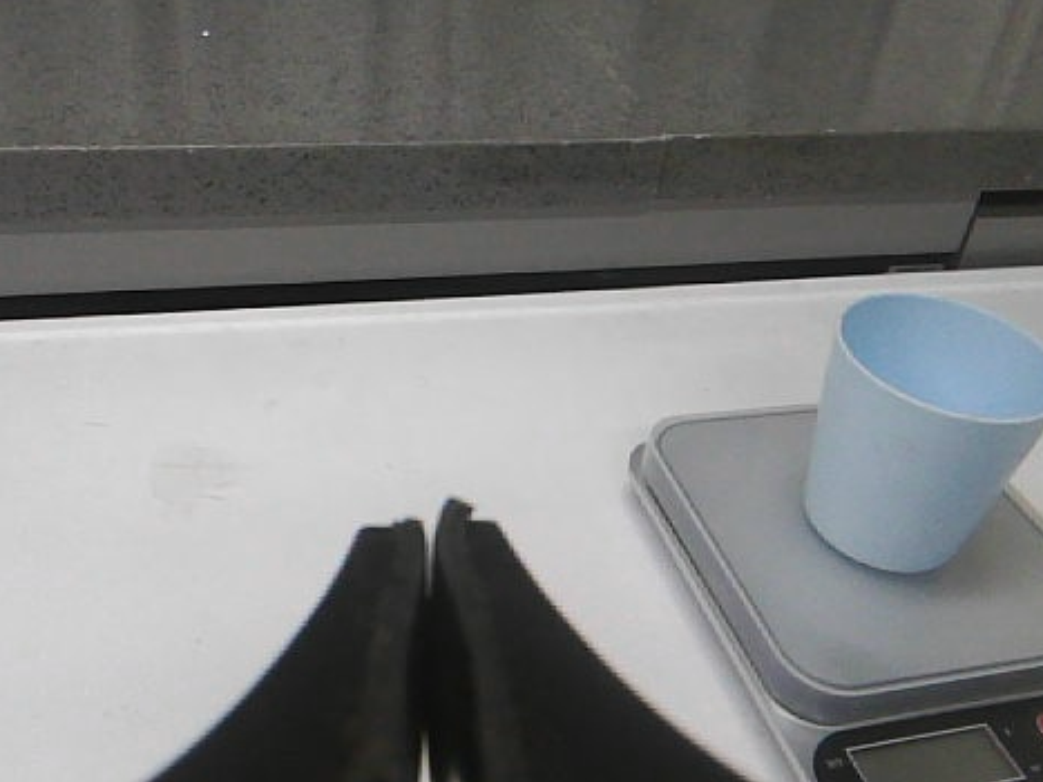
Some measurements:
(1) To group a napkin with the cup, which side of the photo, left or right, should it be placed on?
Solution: right
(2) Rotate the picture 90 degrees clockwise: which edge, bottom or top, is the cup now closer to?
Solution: bottom
